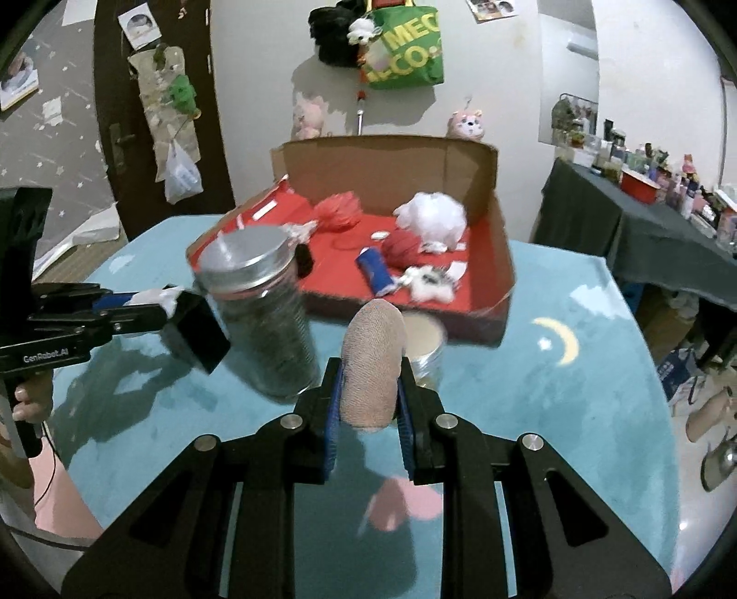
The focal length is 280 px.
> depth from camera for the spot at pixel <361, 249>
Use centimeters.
~36.9 centimeters
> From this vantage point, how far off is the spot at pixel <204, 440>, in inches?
~2.4 inches
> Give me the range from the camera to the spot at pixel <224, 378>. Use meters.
~0.221 meters
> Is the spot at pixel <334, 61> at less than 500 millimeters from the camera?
no
